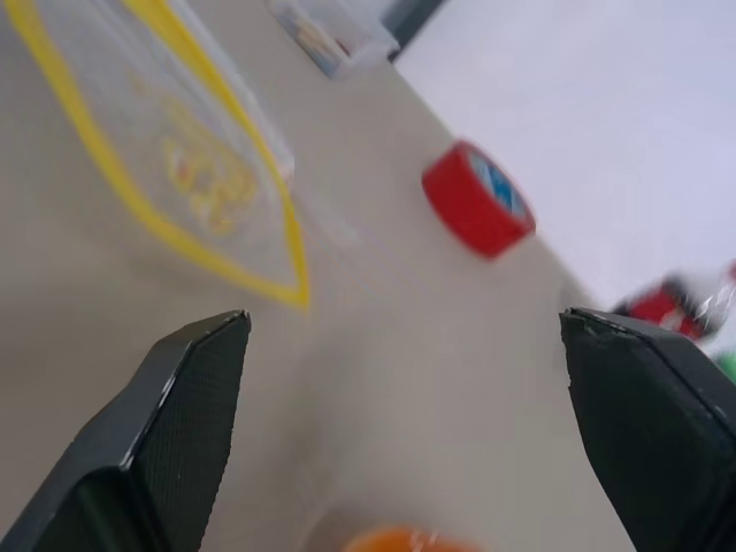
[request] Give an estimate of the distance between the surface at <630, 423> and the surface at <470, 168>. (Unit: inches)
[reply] 13.6 inches
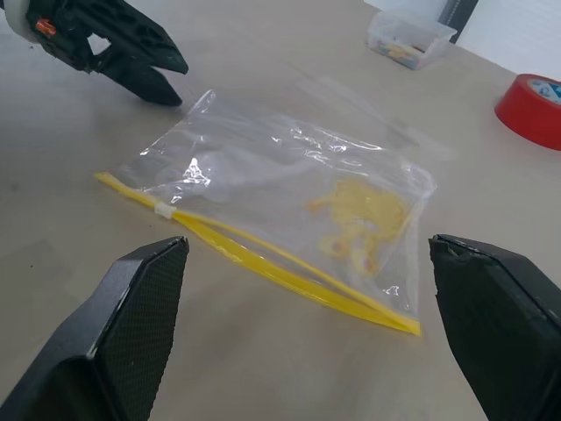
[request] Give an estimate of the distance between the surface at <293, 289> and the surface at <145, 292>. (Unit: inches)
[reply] 5.6 inches
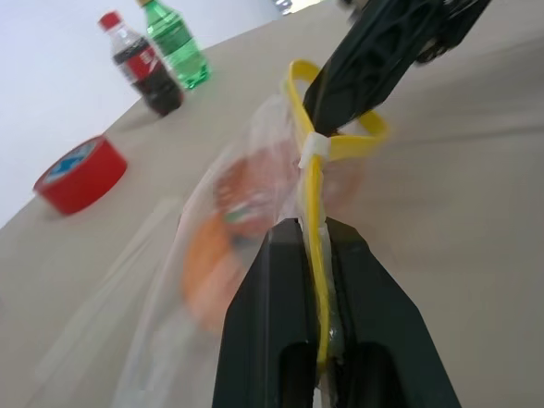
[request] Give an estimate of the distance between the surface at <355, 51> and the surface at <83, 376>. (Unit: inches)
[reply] 9.1 inches
